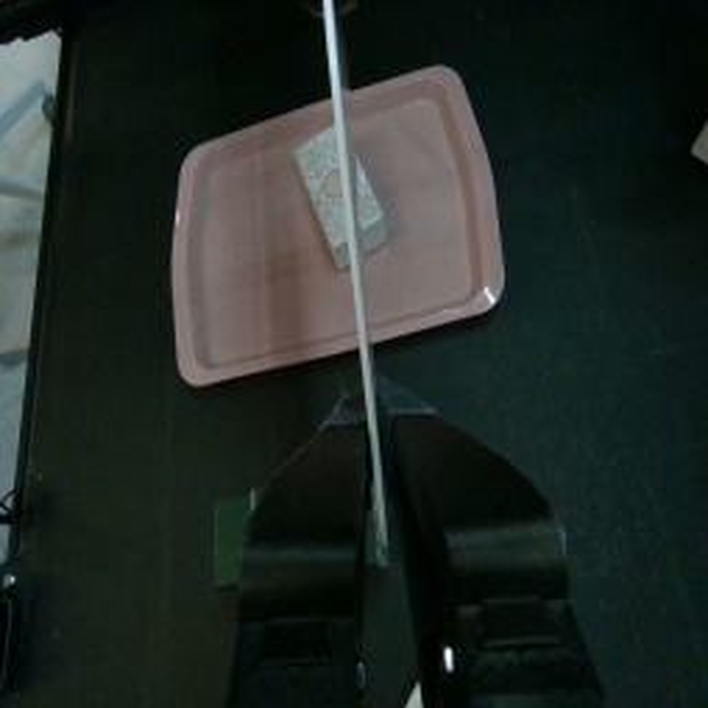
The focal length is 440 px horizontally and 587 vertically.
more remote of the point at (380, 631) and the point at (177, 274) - The point at (177, 274).
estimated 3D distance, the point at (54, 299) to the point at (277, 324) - 18.4 centimeters.
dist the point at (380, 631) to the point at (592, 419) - 13.9 centimeters.
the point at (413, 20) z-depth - 32.2 centimeters.
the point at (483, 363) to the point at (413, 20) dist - 20.7 centimeters.
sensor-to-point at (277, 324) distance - 27.9 centimeters.
